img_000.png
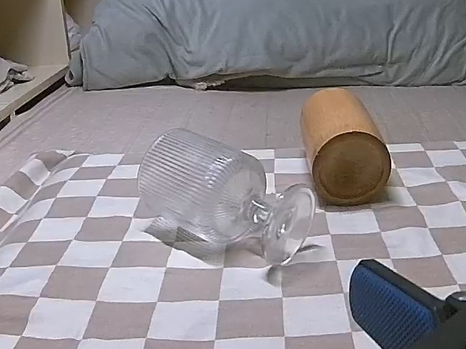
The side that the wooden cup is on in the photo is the right.
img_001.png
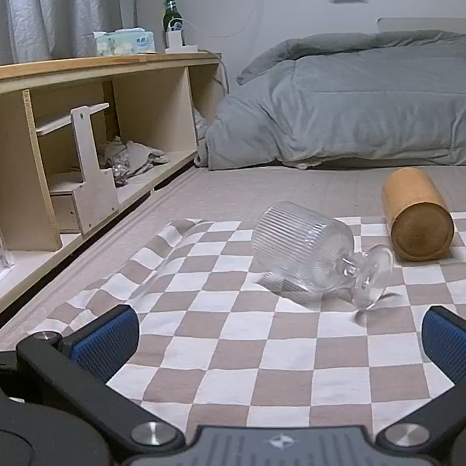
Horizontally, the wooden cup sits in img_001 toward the right.
